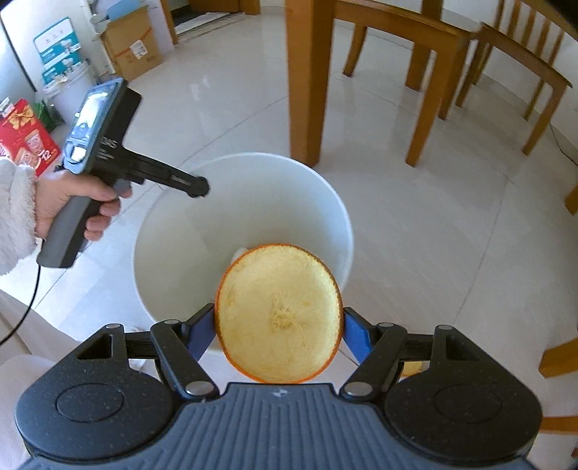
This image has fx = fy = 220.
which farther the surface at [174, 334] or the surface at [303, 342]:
the surface at [303, 342]
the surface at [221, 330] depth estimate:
11.3 centimetres
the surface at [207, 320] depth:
11.0 centimetres
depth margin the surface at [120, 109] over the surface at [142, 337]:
7.4 centimetres
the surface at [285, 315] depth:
11.7 centimetres
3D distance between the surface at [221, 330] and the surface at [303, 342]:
4.5 centimetres
